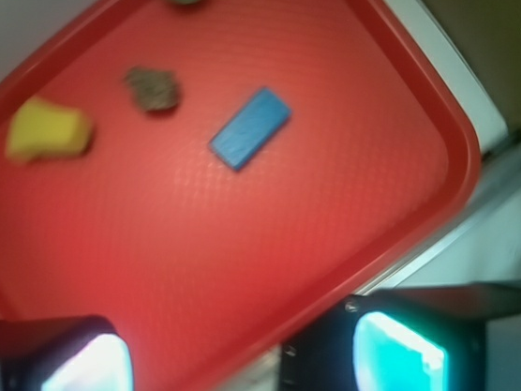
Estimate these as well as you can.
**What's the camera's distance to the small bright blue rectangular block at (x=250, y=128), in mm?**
about 231 millimetres

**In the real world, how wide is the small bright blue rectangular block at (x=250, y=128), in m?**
about 0.030 metres

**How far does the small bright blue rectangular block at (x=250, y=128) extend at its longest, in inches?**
about 2.5 inches

